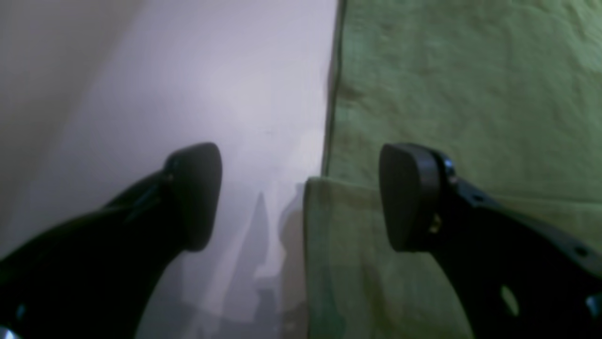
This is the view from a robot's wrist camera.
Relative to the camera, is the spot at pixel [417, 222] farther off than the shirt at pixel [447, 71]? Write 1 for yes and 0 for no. 0
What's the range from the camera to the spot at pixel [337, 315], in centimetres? It's roughly 16.1 centimetres from the lens.
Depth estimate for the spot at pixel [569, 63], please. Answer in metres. The spot at pixel [569, 63] sits about 0.199 metres away.
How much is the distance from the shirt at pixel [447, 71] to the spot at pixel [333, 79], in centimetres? My estimate is 8.7 centimetres.
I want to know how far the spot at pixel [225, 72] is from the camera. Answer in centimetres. I'd estimate 18.3 centimetres.
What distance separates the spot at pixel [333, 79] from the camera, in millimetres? About 186 millimetres.
